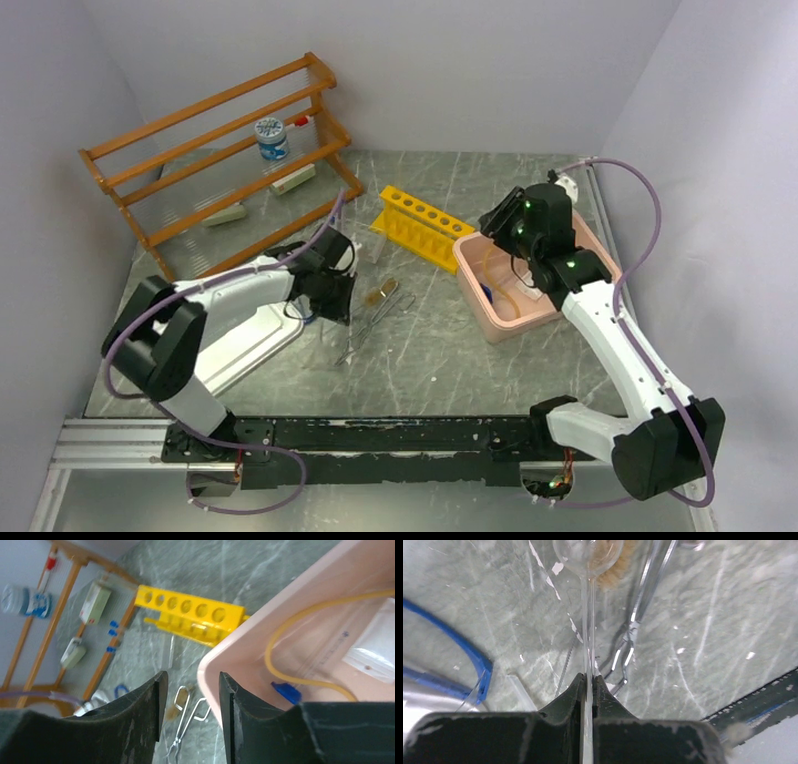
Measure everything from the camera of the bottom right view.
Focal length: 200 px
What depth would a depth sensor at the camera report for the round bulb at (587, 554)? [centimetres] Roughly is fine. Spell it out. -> Fourteen centimetres
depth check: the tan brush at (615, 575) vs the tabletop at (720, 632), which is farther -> The tabletop
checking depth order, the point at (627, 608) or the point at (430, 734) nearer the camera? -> The point at (430, 734)
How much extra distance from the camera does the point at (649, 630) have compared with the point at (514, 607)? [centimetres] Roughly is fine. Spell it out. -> Four centimetres
